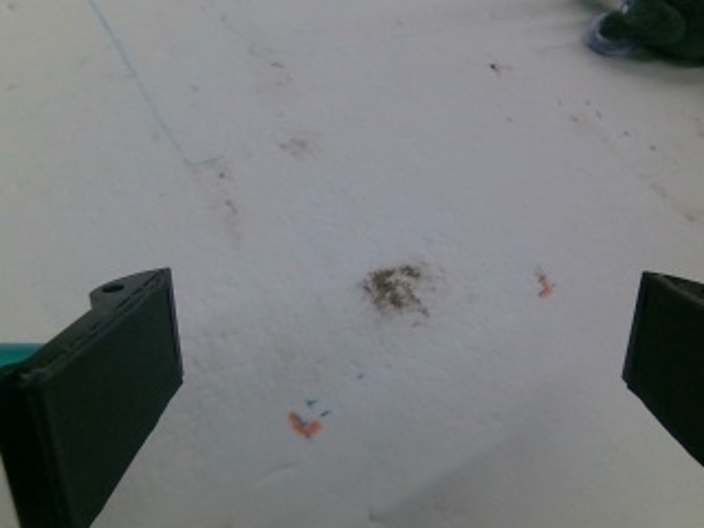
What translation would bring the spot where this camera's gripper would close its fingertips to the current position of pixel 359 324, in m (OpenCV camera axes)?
(-0.008, 0.012, 0.036)

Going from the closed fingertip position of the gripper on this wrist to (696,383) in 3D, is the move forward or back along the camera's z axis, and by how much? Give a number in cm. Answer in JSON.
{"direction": "back", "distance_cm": 3.2}

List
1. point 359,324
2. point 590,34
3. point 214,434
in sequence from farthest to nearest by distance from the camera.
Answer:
point 590,34 → point 359,324 → point 214,434

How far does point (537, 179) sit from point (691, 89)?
0.15m

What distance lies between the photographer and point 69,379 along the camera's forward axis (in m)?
0.06

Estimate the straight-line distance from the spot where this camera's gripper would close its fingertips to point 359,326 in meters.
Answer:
0.04

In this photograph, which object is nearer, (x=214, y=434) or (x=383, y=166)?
(x=214, y=434)

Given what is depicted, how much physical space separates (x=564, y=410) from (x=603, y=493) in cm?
2.4

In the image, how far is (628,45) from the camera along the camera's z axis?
0.27 m

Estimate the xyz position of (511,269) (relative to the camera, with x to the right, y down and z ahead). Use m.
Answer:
(0.058, 0.002, 0.172)

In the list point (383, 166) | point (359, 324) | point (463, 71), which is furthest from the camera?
point (463, 71)

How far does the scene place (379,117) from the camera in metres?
0.21

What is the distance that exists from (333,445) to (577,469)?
2.74 inches

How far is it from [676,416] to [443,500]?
0.06 metres

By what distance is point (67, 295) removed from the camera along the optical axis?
13.7cm

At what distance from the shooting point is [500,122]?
0.22m

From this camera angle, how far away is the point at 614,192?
8.15 inches

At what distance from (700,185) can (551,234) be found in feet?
0.32

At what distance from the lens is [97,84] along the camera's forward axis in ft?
0.62

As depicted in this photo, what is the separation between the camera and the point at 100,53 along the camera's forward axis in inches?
7.97

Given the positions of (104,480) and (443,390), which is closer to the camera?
(104,480)

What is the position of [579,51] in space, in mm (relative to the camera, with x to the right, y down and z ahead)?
(135, -126, 279)

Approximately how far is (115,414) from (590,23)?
0.35m

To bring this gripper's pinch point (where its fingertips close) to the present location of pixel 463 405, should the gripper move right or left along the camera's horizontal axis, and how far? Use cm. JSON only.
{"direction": "right", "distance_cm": 2.2}

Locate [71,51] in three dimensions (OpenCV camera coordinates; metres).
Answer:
(-0.119, -0.090, 0.200)

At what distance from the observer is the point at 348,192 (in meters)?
0.18

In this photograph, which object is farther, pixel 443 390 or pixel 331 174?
pixel 331 174
